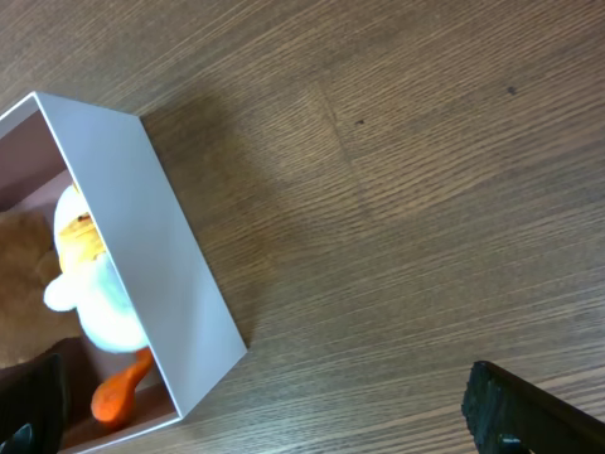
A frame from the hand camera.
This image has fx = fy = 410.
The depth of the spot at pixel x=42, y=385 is 79 mm.
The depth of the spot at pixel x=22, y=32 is 314 mm.
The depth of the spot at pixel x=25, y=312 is 269 mm.
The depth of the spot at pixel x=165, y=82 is 289 mm.
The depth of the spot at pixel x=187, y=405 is 211 mm.
